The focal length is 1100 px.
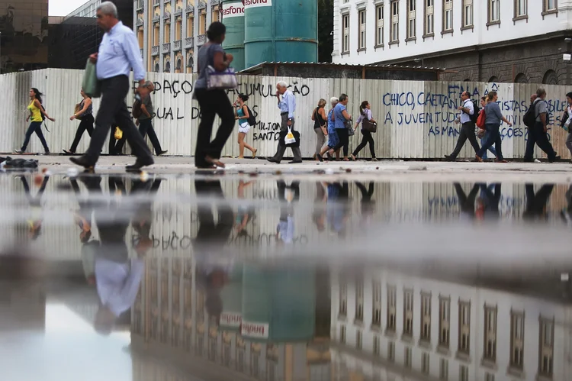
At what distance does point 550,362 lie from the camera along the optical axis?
9.67ft

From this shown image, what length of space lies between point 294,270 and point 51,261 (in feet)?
3.51

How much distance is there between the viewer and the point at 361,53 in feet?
210

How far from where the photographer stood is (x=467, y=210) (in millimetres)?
7699

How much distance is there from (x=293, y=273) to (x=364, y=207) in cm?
357

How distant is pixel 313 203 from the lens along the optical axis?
8242mm

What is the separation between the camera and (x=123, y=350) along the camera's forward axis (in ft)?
9.67

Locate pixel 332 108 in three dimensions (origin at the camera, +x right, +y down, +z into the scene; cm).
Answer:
(107, -189, 2548)

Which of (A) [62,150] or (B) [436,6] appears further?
(B) [436,6]

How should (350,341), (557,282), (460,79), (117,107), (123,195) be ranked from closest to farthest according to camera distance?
(350,341)
(557,282)
(123,195)
(117,107)
(460,79)

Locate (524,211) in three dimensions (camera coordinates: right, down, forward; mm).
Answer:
(1666, 144, 7707)

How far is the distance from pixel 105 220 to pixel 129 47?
5.74 meters

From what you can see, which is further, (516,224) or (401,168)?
(401,168)

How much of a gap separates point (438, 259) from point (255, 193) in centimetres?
461

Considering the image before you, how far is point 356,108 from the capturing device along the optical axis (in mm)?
28328

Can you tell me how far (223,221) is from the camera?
657 cm

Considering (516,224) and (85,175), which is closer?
(516,224)

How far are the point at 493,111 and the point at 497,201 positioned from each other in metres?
15.3

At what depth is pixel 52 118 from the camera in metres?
26.8

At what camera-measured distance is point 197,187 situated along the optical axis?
1016 cm

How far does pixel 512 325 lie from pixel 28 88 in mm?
25799

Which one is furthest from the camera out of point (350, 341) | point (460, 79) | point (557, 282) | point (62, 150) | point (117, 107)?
point (460, 79)

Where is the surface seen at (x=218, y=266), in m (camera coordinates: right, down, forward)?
(-0.28, 0.32, 4.58)
